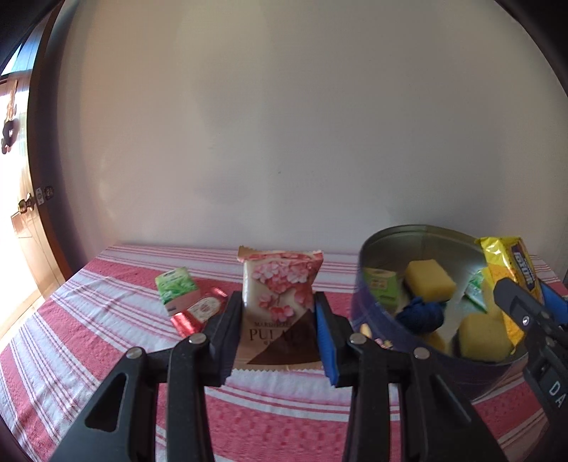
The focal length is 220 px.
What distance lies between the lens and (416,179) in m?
0.285

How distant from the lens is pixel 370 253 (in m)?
0.270

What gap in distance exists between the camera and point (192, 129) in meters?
0.320

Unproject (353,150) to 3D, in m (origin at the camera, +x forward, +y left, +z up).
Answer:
(0.291, -0.111, 0.138)

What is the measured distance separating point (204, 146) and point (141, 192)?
0.636 ft

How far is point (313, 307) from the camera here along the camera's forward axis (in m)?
0.106

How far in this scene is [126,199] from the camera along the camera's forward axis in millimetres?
417

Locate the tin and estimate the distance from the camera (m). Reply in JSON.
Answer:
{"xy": [408, 341], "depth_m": 0.126}

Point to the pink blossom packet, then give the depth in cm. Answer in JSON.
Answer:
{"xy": [280, 295], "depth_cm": 10.7}

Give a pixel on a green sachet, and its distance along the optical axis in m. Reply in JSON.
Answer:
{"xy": [382, 288], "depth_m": 0.225}

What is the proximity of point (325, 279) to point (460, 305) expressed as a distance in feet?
0.681

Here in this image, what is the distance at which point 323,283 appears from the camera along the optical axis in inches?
11.64

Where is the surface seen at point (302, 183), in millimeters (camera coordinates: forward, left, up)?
(330, -38, 93)

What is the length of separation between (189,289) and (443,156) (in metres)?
0.428

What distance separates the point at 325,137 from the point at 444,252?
0.270 meters

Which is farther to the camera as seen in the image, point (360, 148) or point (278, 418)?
point (360, 148)

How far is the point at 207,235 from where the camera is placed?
16.13 inches

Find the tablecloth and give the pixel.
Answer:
[88,341]

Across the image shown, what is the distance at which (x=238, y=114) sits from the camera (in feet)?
0.975

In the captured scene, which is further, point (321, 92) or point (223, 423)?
point (321, 92)

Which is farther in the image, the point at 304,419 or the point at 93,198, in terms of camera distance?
the point at 93,198

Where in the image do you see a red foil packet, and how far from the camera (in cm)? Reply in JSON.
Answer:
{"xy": [199, 313], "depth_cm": 21.7}

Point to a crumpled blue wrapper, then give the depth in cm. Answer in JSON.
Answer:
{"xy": [422, 314], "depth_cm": 15.4}
